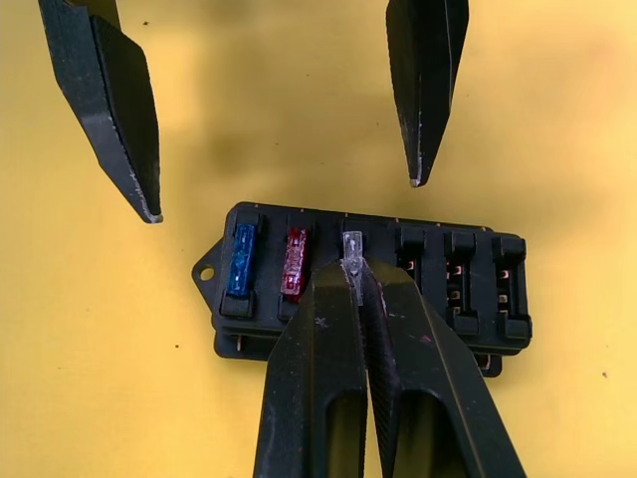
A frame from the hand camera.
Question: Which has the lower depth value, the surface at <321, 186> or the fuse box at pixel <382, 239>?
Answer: fuse box at pixel <382, 239>

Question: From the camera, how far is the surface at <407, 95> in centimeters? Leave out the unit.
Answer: 10.8

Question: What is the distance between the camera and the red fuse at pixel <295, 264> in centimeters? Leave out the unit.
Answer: 11.8

